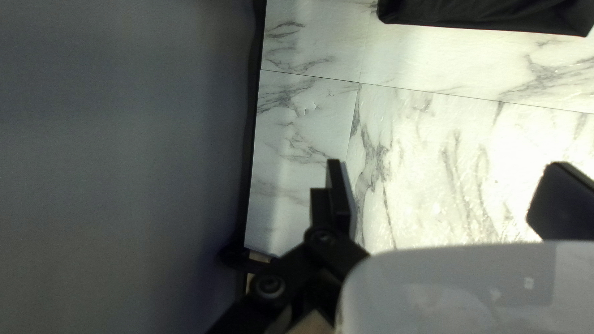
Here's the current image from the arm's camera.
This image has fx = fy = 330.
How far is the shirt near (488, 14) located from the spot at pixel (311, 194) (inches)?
15.4 inches.
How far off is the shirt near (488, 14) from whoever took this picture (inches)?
15.3 inches.
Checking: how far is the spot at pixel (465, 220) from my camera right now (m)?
0.453 meters.
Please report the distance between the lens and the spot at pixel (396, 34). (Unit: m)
0.435 meters.
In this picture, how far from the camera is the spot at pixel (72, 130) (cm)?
30.6 centimeters.
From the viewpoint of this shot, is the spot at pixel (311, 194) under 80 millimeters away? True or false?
False.
